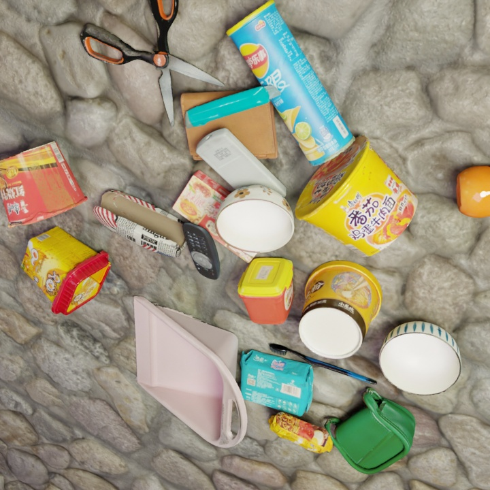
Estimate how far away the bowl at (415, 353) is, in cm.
95.0
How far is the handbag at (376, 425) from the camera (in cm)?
106.6
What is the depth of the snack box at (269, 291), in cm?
98.5
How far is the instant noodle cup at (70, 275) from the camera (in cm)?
110.9
